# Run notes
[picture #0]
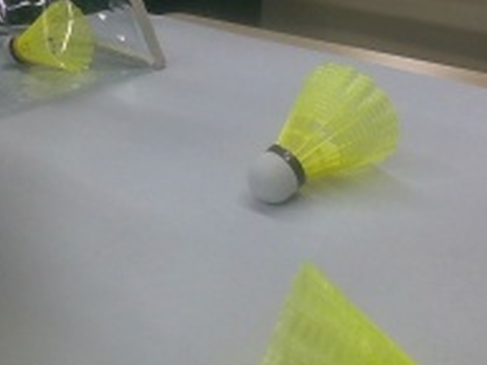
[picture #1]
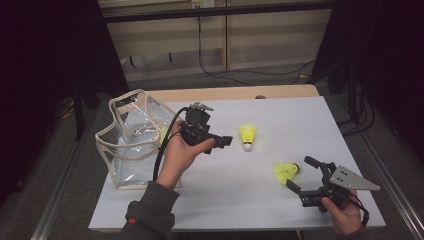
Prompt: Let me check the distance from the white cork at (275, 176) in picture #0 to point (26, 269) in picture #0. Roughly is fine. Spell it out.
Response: Thirteen centimetres.

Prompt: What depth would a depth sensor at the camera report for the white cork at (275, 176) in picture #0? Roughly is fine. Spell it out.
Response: Twenty-eight centimetres.

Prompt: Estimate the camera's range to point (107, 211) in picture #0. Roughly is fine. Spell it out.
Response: Twenty-eight centimetres.

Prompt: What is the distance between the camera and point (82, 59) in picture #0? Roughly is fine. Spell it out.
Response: Forty-seven centimetres.

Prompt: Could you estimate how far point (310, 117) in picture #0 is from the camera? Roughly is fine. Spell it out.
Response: Thirty centimetres.

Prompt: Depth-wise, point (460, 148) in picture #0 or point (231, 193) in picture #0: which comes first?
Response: Point (231, 193) in picture #0.

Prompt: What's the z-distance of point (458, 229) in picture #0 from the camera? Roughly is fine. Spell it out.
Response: Twenty-seven centimetres.

